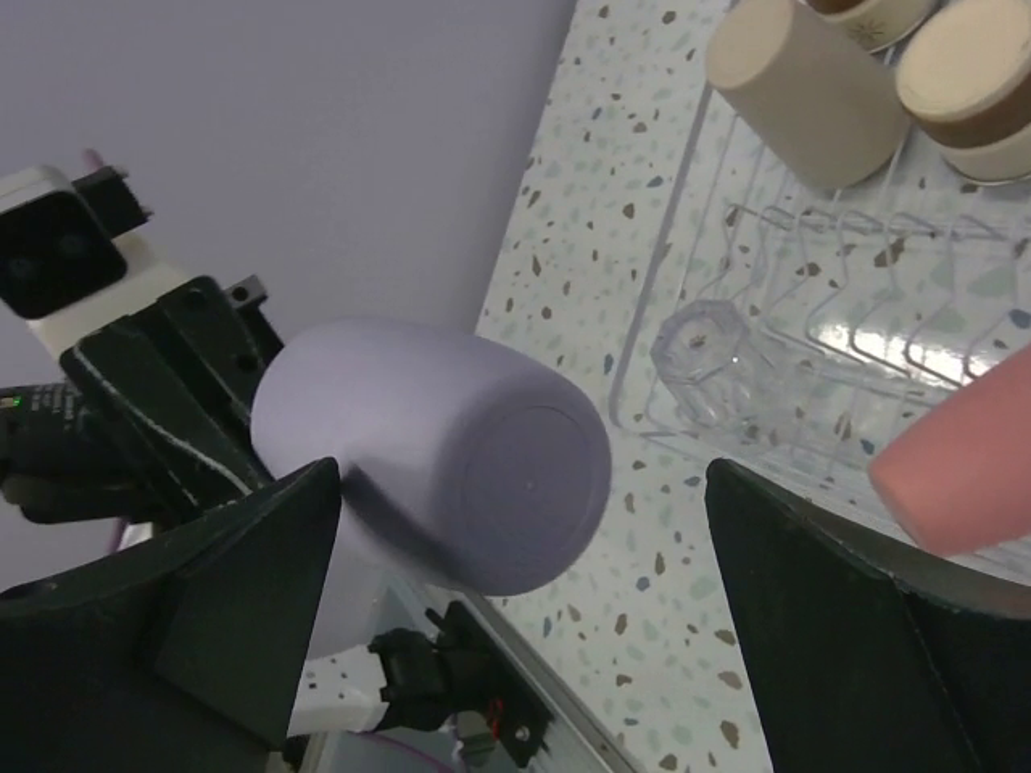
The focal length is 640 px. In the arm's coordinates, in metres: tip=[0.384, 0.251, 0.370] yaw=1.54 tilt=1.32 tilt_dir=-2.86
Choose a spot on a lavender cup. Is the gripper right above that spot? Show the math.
Lavender cup: pixel (443, 443)
Spot straight below the gripper: (522, 472)
Offset right in the image ≈ 0.007 m (measured parallel to the ground, though from here the point appears left of the landing spot)
Offset up in the image ≈ 0.002 m
Image right, in the arm's axes = (cos(yaw), sin(yaw)) = (cos(1.54), sin(1.54)) = (0.031, 1.000)
Image up, in the arm's axes = (-sin(yaw), cos(yaw)) = (-1.000, 0.031)
Move = offset right * image right + offset up * image up = 0.007 * (0.031, 1.000) + 0.002 * (-1.000, 0.031) = (-0.002, 0.007) m
Goal = tip + move = (0.384, 0.251) + (-0.002, 0.007) = (0.382, 0.258) m
Length of the move = sqrt((-0.002)^2 + 0.007^2) = 0.007 m
Lined up (within 0.02 m)? 0.007 < 0.02, so yes
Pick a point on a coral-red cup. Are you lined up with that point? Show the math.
Coral-red cup: pixel (967, 443)
Spot straight below the gripper: (522, 472)
Offset right in the image ≈ 0.028 m
Offset up in the image ≈ 0.037 m
Image right, in the arm's axes = (cos(yaw), sin(yaw)) = (cos(1.54), sin(1.54)) = (0.031, 1.000)
Image up, in the arm's axes = (-sin(yaw), cos(yaw)) = (-1.000, 0.031)
Move = offset right * image right + offset up * image up = 0.028 * (0.031, 1.000) + 0.037 * (-1.000, 0.031) = (-0.036, 0.029) m
Goal = tip + move = (0.384, 0.251) + (-0.036, 0.029) = (0.348, 0.280) m
Length of the move = sqrt((-0.036)^2 + 0.029^2) = 0.046 m
Lined up (within 0.02 m)? 0.046 >= 0.02, so no
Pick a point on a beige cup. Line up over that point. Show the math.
Beige cup: pixel (798, 66)
Spot straight below the gripper: (522, 472)
Offset right in the image ≈ -0.009 m (measured parallel to the ground, though from here the point appears right of the landing spot)
Offset up in the image ≈ 0.264 m
Image right, in the arm's axes = (cos(yaw), sin(yaw)) = (cos(1.54), sin(1.54)) = (0.031, 1.000)
Image up, in the arm's axes = (-sin(yaw), cos(yaw)) = (-1.000, 0.031)
Move = offset right * image right + offset up * image up = -0.009 * (0.031, 1.000) + 0.264 * (-1.000, 0.031) = (-0.264, -0.001) m
Goal = tip + move = (0.384, 0.251) + (-0.264, -0.001) = (0.120, 0.250) m
Length of the move = sqrt((-0.264)^2 + (-0.001)^2) = 0.264 m
Lined up to begin with (within 0.02 m)? 0.264 >= 0.02, so no
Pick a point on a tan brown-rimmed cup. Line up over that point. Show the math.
Tan brown-rimmed cup: pixel (975, 82)
Spot straight below the gripper: (522, 472)
Offset right in the image ≈ 0.063 m
Offset up in the image ≈ 0.213 m
Image right, in the arm's axes = (cos(yaw), sin(yaw)) = (cos(1.54), sin(1.54)) = (0.031, 1.000)
Image up, in the arm's axes = (-sin(yaw), cos(yaw)) = (-1.000, 0.031)
Move = offset right * image right + offset up * image up = 0.063 * (0.031, 1.000) + 0.213 * (-1.000, 0.031) = (-0.211, 0.070) m
Goal = tip + move = (0.384, 0.251) + (-0.211, 0.070) = (0.173, 0.321) m
Length of the move = sqrt((-0.211)^2 + 0.070^2) = 0.222 m
Lined up to begin with (within 0.02 m)? 0.222 >= 0.02, so no
